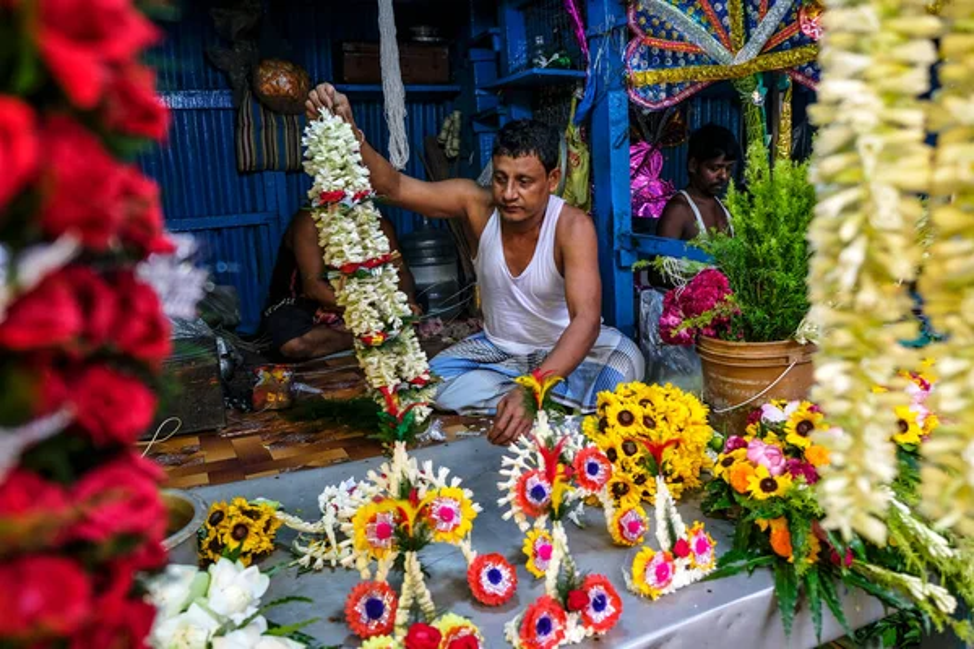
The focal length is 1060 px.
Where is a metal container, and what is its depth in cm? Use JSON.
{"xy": [434, 271], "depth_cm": 400.6}
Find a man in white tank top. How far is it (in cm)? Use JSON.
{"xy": [515, 279], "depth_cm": 264.2}
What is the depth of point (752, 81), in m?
2.544
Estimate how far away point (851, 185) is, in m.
1.165
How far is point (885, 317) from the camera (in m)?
1.164
